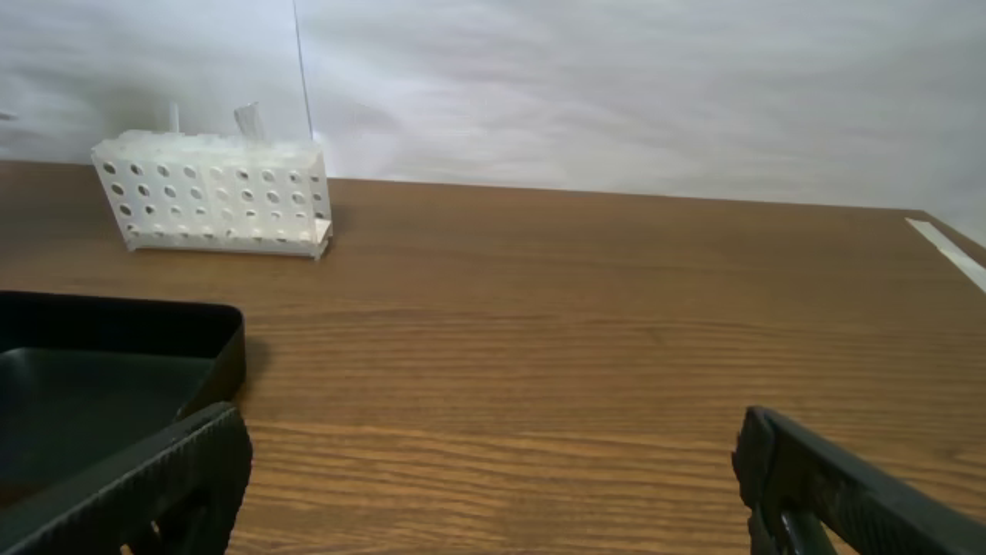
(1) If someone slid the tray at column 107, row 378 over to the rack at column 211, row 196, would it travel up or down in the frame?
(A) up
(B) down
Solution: (A)
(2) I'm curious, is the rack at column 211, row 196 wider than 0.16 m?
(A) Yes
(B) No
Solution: (B)
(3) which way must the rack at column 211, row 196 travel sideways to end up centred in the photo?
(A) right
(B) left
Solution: (A)
